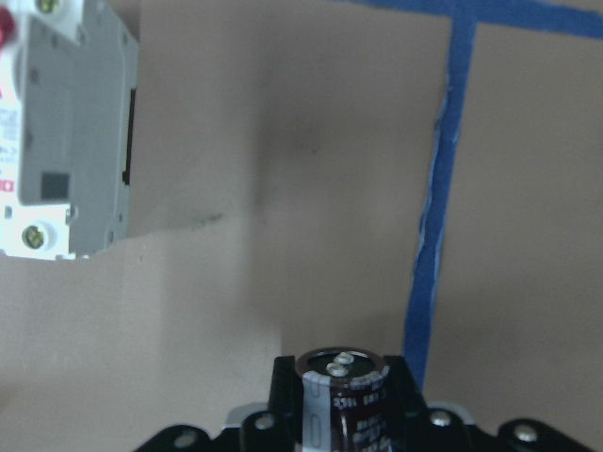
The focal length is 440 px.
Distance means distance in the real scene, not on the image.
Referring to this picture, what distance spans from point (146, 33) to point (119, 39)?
2.0cm

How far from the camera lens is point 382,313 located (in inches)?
6.73

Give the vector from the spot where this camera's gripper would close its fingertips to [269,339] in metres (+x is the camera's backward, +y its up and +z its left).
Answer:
(-0.011, 0.014, 0.026)

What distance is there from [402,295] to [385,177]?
0.046 meters

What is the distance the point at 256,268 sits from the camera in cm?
16.9

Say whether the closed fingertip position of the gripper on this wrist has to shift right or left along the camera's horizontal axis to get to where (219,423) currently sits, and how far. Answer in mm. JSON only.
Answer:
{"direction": "left", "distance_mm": 46}

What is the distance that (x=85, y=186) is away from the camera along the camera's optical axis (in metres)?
0.131

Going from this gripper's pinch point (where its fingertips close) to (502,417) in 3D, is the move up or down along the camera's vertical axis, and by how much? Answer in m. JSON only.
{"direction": "down", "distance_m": 0.019}

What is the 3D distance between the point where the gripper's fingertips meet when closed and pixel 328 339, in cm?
1.8

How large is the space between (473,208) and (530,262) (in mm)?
31

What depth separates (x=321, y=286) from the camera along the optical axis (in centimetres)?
17.0

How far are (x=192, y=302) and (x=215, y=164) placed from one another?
5.4cm

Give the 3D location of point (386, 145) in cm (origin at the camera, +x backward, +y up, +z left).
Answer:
(-16.6, 3.0, -3.1)

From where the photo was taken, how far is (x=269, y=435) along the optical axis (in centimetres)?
10.8

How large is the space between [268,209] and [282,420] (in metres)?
0.078

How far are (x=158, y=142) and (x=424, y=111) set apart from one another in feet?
0.331

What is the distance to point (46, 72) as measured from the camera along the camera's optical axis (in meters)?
0.106

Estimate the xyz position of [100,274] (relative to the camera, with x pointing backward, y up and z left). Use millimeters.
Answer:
(-168, -19, 79)

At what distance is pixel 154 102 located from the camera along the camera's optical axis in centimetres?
16.3

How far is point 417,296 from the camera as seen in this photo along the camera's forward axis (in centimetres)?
17.1

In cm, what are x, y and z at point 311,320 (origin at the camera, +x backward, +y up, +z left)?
(-17.1, -3.7, -0.2)

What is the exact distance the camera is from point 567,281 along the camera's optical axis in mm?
171
